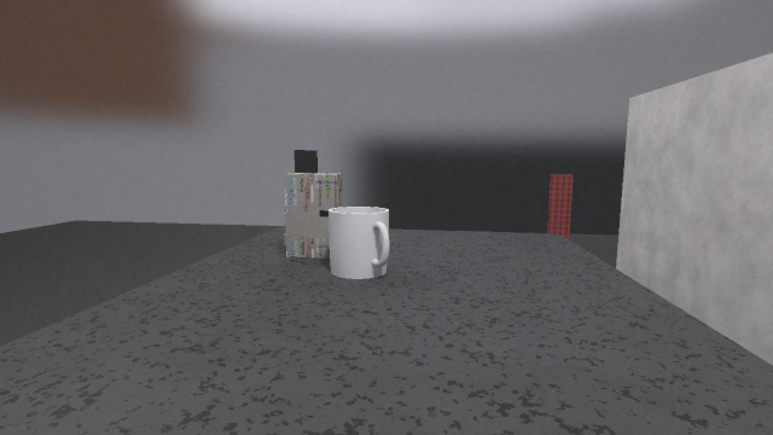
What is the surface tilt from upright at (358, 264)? 3°
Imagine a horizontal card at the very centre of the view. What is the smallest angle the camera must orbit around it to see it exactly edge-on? 8°
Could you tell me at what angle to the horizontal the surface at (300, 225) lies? 90°
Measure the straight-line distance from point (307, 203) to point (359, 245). 6.5 inches
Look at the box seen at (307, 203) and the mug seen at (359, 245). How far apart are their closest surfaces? 1.7 inches
